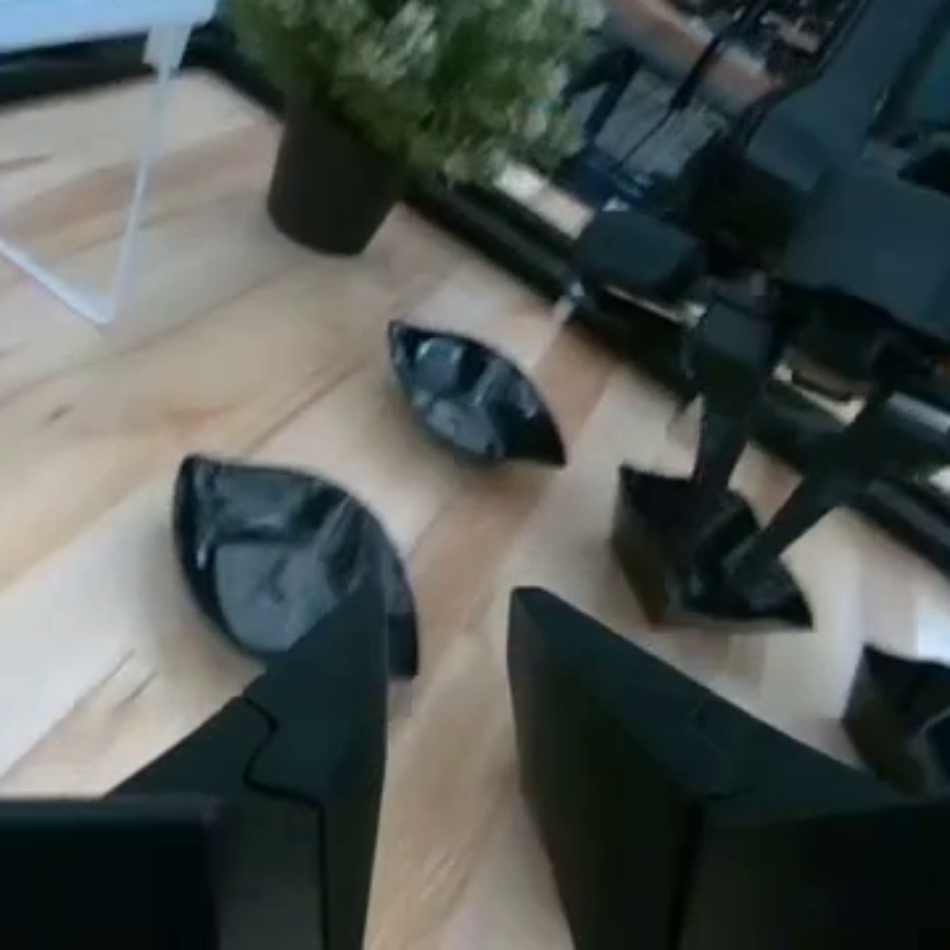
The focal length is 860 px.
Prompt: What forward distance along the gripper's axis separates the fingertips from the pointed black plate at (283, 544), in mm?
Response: roughly 185 millimeters

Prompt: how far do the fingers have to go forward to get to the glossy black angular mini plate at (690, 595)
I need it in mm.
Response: roughly 246 millimeters

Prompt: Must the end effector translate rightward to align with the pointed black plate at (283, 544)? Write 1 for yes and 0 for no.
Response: 0

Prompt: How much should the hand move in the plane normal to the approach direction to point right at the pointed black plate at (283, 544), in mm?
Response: 44 millimeters left and 70 millimeters down

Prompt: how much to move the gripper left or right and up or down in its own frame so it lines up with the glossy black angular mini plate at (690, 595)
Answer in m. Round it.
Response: 0.13 meters right and 0.12 meters down

